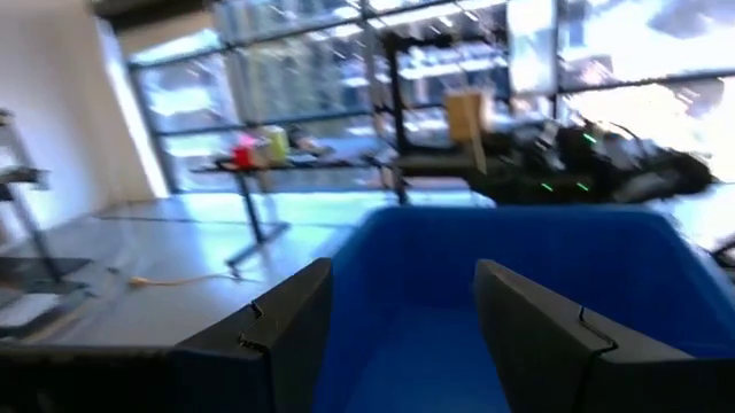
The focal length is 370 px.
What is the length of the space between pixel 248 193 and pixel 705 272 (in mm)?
2979

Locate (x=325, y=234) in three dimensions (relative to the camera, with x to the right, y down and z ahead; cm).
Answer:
(-39.0, 20.9, 319.8)

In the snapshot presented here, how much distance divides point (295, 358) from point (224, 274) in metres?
2.957

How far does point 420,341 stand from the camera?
0.591 meters

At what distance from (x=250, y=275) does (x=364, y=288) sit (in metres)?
2.362

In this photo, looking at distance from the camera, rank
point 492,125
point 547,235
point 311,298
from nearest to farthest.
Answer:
1. point 311,298
2. point 547,235
3. point 492,125

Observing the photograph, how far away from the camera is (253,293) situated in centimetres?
248.8

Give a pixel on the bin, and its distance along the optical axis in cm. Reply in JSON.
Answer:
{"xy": [528, 264], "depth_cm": 58.9}

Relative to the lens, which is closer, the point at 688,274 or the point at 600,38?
the point at 688,274

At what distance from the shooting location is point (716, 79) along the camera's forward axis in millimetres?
2640

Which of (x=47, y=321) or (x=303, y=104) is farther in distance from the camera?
(x=303, y=104)

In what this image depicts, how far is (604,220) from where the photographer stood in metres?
0.533

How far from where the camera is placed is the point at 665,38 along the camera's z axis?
8.698 feet

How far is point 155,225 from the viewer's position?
4038 mm

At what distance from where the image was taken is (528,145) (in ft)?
2.153

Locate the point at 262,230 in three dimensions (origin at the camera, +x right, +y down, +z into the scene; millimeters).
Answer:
(-993, 181, 3395)

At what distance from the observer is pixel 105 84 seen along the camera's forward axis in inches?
166.70

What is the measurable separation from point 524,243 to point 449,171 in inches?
23.30
